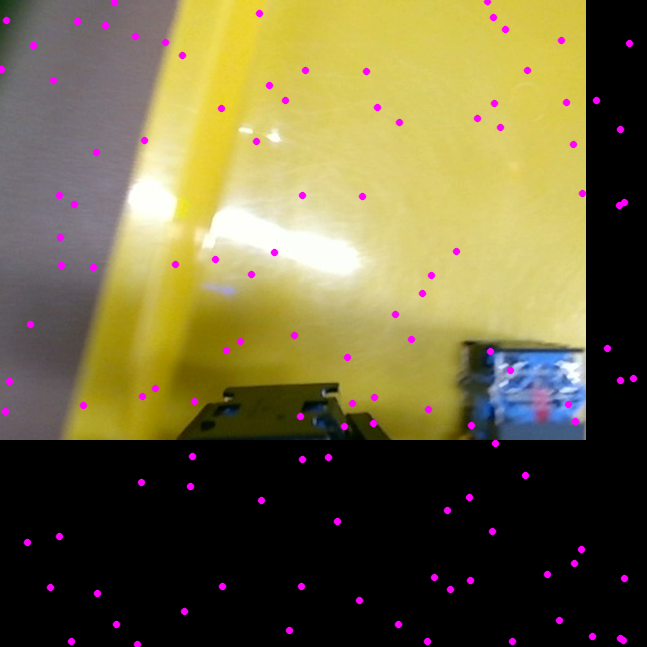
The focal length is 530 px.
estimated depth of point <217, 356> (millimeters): 182
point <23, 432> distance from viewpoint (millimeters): 175
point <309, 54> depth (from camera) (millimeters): 198
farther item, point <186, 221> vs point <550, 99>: point <550, 99>
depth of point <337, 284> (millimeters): 190
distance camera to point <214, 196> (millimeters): 185
